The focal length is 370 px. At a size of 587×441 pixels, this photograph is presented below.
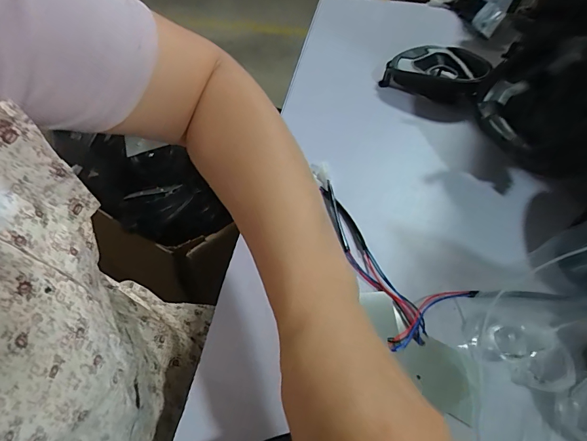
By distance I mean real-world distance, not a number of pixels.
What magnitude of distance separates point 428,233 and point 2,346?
346 millimetres

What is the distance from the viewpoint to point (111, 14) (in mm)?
205

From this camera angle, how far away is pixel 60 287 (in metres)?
0.184

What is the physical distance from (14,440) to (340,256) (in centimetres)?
17.9

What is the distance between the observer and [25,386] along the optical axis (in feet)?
0.521

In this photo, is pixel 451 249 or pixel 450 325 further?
pixel 451 249

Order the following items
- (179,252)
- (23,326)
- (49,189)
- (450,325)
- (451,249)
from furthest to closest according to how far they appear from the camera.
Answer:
(179,252), (451,249), (450,325), (49,189), (23,326)

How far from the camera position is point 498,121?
409mm

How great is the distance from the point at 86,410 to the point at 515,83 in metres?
0.487

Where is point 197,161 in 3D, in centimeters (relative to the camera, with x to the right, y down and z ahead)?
(-7.6, -4.7, 29.1)

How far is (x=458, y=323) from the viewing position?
30.8cm

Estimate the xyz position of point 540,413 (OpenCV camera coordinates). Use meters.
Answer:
(0.180, 0.141, 0.267)

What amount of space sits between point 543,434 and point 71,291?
1.052 ft

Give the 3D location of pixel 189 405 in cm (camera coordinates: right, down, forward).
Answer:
(-7.5, 13.2, 26.2)

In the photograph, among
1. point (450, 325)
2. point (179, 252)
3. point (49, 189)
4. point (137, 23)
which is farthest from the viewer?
point (179, 252)

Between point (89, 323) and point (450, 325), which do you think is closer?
point (89, 323)

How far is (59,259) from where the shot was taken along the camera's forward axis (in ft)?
0.620

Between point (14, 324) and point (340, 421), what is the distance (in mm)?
146

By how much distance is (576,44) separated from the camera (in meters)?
0.362

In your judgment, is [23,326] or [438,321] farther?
[438,321]

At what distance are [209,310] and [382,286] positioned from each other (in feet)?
0.904

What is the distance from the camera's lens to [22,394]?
0.516ft

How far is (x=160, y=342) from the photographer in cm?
32.9
